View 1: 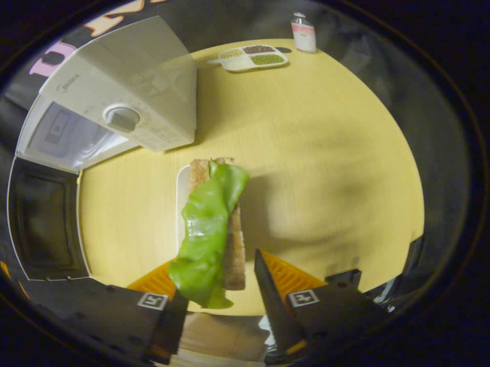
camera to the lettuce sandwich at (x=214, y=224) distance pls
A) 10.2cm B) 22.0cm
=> A
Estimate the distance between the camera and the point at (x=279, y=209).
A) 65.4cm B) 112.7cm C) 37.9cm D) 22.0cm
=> D
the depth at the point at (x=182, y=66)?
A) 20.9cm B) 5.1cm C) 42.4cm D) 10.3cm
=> A
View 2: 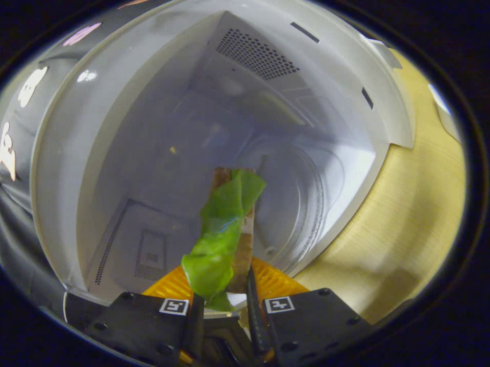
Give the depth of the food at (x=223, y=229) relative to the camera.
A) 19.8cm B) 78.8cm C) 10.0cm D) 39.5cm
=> C
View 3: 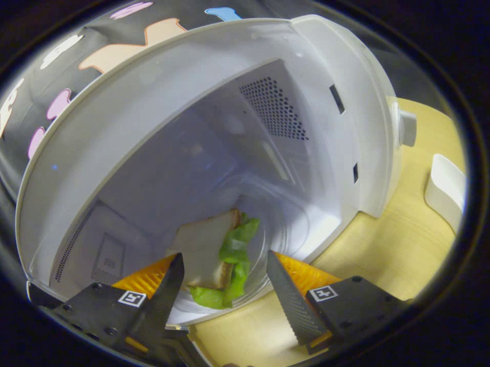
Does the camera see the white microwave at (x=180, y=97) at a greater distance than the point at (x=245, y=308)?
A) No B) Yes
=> A
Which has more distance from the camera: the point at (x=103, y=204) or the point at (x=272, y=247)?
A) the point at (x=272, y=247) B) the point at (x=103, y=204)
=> B
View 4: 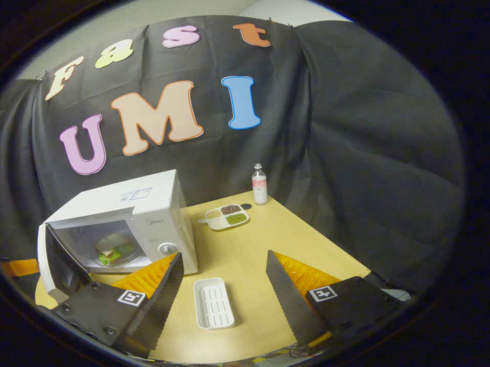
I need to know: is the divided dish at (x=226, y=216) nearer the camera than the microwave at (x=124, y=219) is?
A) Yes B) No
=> B
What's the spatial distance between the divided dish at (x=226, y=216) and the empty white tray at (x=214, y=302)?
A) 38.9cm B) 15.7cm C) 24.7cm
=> A
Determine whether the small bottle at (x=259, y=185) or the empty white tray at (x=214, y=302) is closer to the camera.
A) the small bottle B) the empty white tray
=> B
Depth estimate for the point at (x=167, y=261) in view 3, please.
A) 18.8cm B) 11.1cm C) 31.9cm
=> B
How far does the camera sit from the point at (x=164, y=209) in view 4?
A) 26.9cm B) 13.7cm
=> A
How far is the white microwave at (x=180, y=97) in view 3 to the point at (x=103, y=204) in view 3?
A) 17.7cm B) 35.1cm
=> B
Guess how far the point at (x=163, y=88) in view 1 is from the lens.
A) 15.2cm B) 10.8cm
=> A
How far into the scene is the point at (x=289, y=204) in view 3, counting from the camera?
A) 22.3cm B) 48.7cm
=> A
